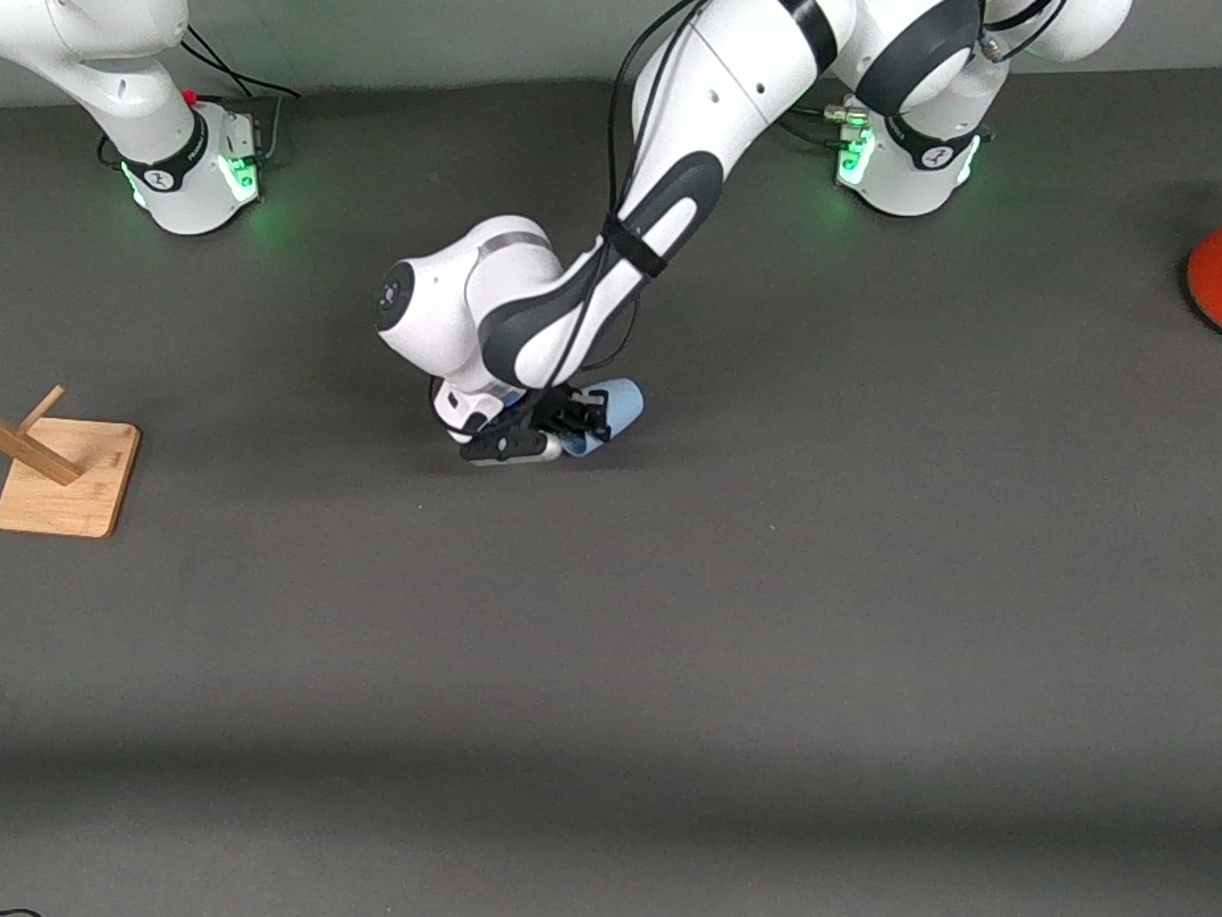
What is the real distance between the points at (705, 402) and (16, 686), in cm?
92.7
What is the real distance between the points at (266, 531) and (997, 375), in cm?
97.3
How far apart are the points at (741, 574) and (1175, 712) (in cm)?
49.9
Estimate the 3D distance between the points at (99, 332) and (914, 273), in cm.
114.2
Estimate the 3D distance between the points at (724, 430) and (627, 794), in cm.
46.8
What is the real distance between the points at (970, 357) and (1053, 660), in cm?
39.9
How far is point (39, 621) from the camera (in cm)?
107.1
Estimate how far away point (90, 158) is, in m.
1.314
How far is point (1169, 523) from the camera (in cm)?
105.2
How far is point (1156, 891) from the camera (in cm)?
91.5
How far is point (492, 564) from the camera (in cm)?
107.5
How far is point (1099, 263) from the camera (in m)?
1.187
